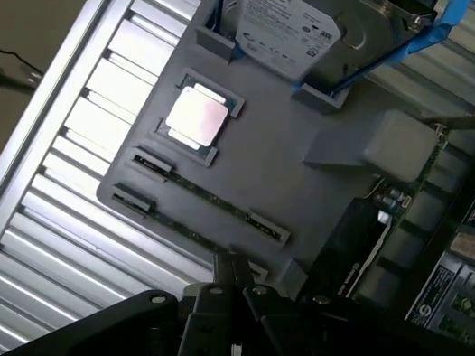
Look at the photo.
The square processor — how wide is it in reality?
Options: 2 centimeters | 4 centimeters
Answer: 4 centimeters
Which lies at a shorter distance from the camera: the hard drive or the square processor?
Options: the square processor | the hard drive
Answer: the hard drive
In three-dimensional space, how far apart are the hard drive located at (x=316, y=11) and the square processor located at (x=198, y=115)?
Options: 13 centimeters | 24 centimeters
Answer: 13 centimeters
